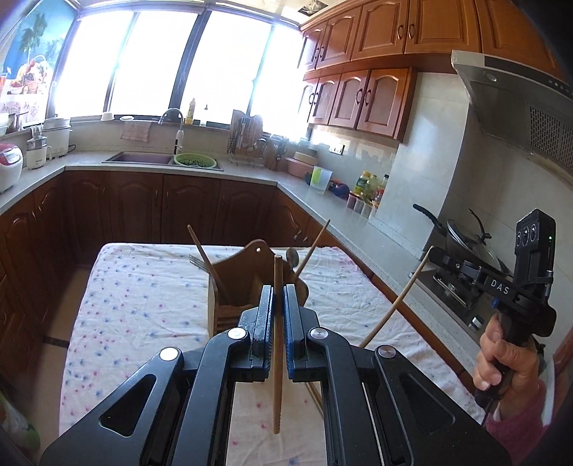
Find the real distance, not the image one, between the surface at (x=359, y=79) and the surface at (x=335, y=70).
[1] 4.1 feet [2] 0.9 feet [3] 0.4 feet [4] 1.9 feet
2
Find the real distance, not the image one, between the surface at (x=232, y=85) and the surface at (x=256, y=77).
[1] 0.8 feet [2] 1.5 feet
1
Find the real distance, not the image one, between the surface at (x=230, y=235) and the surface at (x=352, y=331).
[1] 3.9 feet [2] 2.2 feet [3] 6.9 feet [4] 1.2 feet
1
